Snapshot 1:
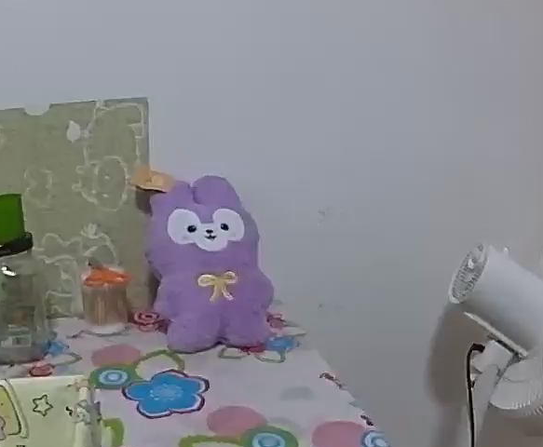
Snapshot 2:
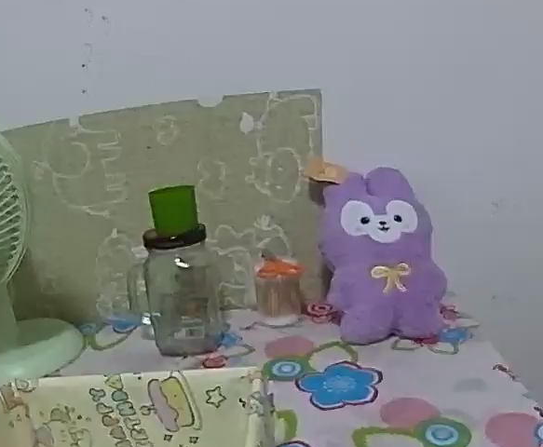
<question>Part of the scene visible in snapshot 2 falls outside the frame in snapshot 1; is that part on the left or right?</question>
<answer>Left</answer>
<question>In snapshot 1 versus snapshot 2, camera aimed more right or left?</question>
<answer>Right</answer>
